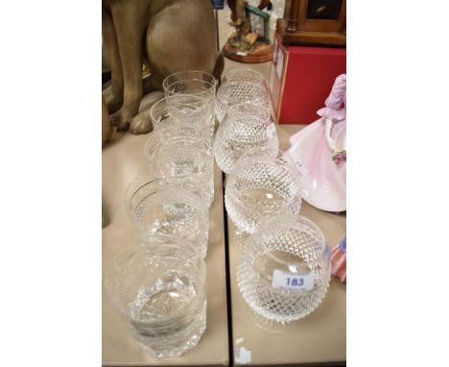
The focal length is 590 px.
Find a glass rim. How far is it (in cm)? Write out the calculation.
Position in the image: (144, 257)
Edges: (104, 281), (206, 273)
Span in the image = sqrt((206 - 104)**2 + (281 - 273)**2) = 102 px
Actual span ~ 9.2 cm
Depth = focal length * actual span / span in the image = 590 * 9.2 / 102 = 53.2 cm
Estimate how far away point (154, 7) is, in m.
0.70
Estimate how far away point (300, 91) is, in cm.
78.0
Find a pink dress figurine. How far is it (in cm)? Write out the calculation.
Position in the image: (324, 153)
Edges: (319, 208), (337, 77)
Span in the image = sqrt((337 - 319)**2 + (208 - 77)**2) = 132 px
Actual span ~ 15.2 cm
Depth = focal length * actual span / span in the image = 590 * 15.2 / 132 = 67.9 cm
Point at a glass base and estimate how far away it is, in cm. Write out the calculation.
Position in the image: (270, 323)
Edges: (249, 316), (294, 327)
Span in the image = sqrt((294 - 249)**2 + (327 - 316)**2) = 46 px
Actual span ~ 4.1 cm
Depth = focal length * actual span / span in the image = 590 * 4.1 / 46 = 52.6 cm
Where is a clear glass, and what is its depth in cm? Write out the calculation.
Position in the image: (160, 295)
Edges: (138, 246), (183, 353)
Span in the image = sqrt((183 - 138)**2 + (353 - 246)**2) = 116 px
Actual span ~ 10.3 cm
Depth = focal length * actual span / span in the image = 590 * 10.3 / 116 = 52.4 cm
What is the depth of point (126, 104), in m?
0.77
